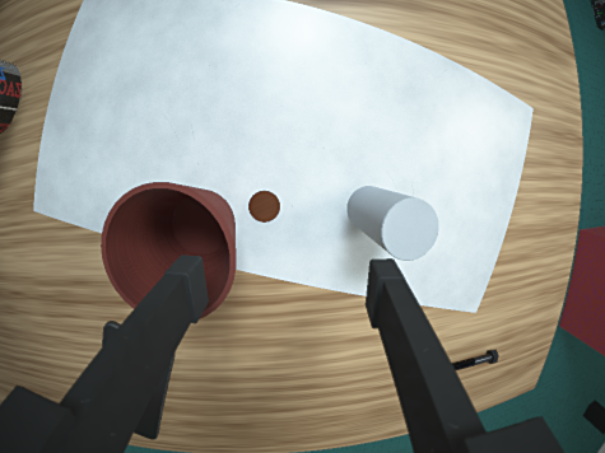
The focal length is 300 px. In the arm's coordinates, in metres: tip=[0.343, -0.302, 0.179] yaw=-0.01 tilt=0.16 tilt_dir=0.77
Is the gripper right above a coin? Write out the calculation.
Coin: at (264, 206)
Going straight down, the gripper lands at: (279, 227)
Gap right in the picture ≈ -0.011 m
Gap up in the picture ≈ 0.016 m
Picture right, in the arm's axes = (cos(yaw), sin(yaw)) = (cos(-0.01), sin(-0.01)) = (1.000, -0.010)
Picture up, in the arm's axes = (-sin(yaw), cos(yaw)) = (0.010, 1.000)
Move = gap right · picture right + gap up · picture up = -0.011 · (1.000, -0.010) + 0.016 · (0.010, 1.000) = (-0.011, 0.016) m
Target = tip + move = (0.343, -0.302) + (-0.011, 0.016) = (0.332, -0.286) m
Distance to move = √((-0.011)² + 0.016²) = 0.019 m
Lined up (within 0.02 m)? 0.019 < 0.02, so yes
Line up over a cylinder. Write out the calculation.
Cylinder: at (394, 220)
Going straight down, the gripper lands at: (279, 227)
Gap right in the picture ≈ 0.058 m
Gap up in the picture ≈ 0.020 m
Picture right, in the arm's axes = (cos(yaw), sin(yaw)) = (cos(-0.01), sin(-0.01)) = (1.000, -0.010)
Picture up, in the arm's axes = (-sin(yaw), cos(yaw)) = (0.010, 1.000)
Move = gap right · picture right + gap up · picture up = 0.058 · (1.000, -0.010) + 0.020 · (0.010, 1.000) = (0.058, 0.019) m
Target = tip + move = (0.343, -0.302) + (0.058, 0.019) = (0.401, -0.283) m
Distance to move = √(0.058² + 0.019²) = 0.061 m
Lined up to begin with (within 0.02 m)? 0.061 ≥ 0.02, so no
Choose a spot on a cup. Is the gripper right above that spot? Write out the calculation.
Cup: at (166, 236)
Going straight down, the gripper lands at: (279, 227)
Gap right in the picture ≈ -0.084 m
Gap up in the picture ≈ -0.002 m
Picture right, in the arm's axes = (cos(yaw), sin(yaw)) = (cos(-0.01), sin(-0.01)) = (1.000, -0.010)
Picture up, in the arm's axes = (-sin(yaw), cos(yaw)) = (0.010, 1.000)
Move = gap right · picture right + gap up · picture up = -0.084 · (1.000, -0.010) + (-0.002) · (0.010, 1.000) = (-0.084, -0.001) m
Target = tip + move = (0.343, -0.302) + (-0.084, -0.001) = (0.259, -0.303) m
Distance to move = √((-0.084)² + (-0.001)²) = 0.084 m
Lined up (within 0.02 m)? 0.084 ≥ 0.02, so no
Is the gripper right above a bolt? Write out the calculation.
Bolt: at (478, 359)
Going straight down, the gripper lands at: (279, 227)
Gap right in the picture ≈ 0.206 m
Gap up in the picture ≈ -0.148 m
Picture right, in the arm's axes = (cos(yaw), sin(yaw)) = (cos(-0.01), sin(-0.01)) = (1.000, -0.010)
Picture up, in the arm's axes = (-sin(yaw), cos(yaw)) = (0.010, 1.000)
Move = gap right · picture right + gap up · picture up = 0.206 · (1.000, -0.010) + (-0.148) · (0.010, 1.000) = (0.205, -0.150) m
Target = tip + move = (0.343, -0.302) + (0.205, -0.150) = (0.548, -0.452) m
Distance to move = √(0.205² + (-0.150)²) = 0.254 m
Lined up (within 0.02 m)? 0.254 ≥ 0.02, so no
